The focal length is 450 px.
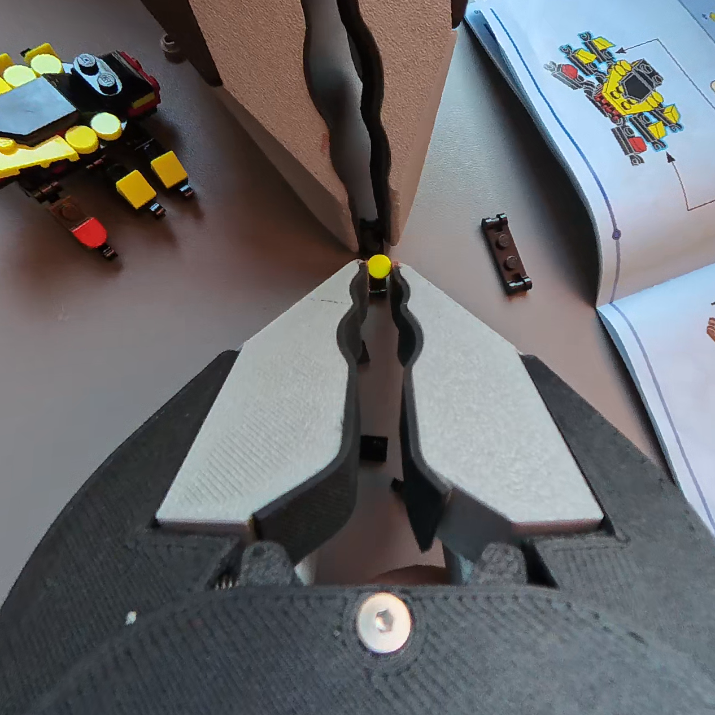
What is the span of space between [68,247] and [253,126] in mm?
83

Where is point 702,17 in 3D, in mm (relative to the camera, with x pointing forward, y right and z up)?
(154, 133, 132)

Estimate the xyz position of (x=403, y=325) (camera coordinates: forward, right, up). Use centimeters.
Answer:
(10.8, 1.1, 0.9)

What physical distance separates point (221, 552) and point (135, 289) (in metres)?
0.12

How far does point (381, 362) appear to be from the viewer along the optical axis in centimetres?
15.4

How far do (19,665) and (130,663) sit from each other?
0.01 metres

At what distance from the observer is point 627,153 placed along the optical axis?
13.9 cm

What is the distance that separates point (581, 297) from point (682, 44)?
10.2 centimetres

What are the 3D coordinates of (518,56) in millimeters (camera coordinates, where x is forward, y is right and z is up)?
(147, 57, 108)

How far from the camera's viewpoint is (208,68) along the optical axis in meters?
0.10

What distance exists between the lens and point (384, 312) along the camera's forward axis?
6.11 inches

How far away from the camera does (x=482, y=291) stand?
15.6cm

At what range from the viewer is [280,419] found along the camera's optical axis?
0.270 feet

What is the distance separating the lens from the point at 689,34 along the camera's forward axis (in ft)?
0.50

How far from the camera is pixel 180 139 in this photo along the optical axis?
6.16 inches

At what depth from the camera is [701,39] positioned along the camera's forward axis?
151mm
